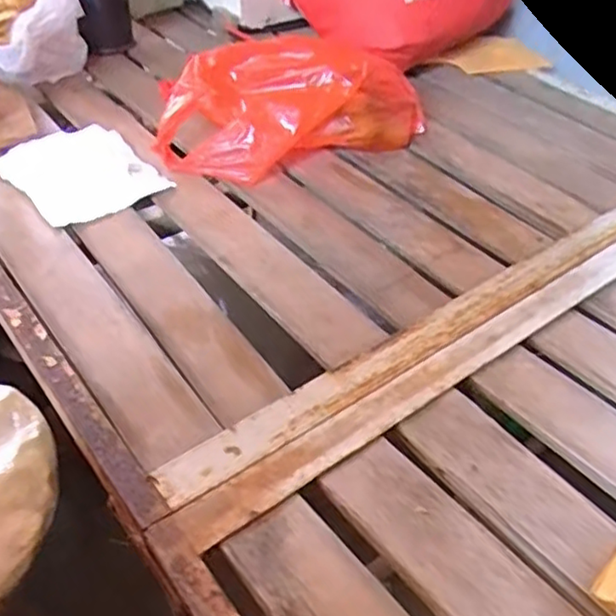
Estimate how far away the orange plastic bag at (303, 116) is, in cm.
69.5
